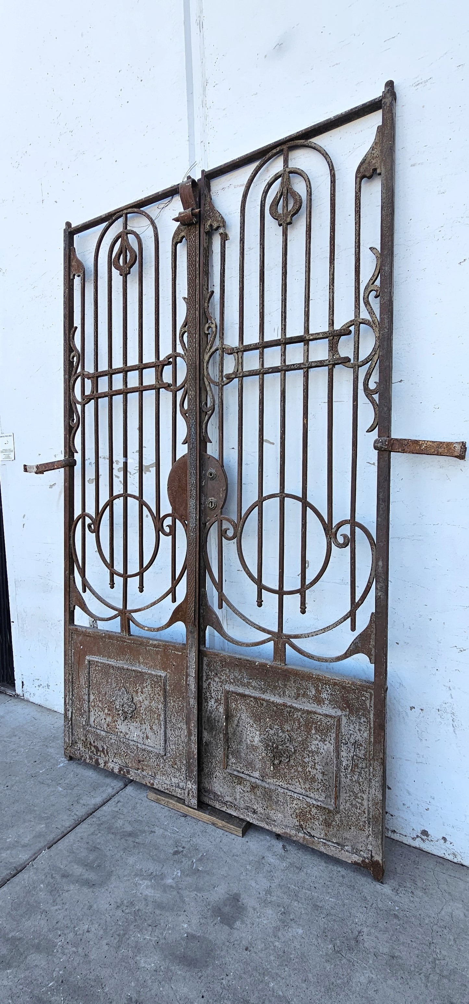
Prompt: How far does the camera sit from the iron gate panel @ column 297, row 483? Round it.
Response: 2.0 m.

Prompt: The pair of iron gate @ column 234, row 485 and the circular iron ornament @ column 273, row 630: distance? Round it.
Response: 0.5 m.

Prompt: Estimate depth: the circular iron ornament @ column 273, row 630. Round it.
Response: 2.0 m.

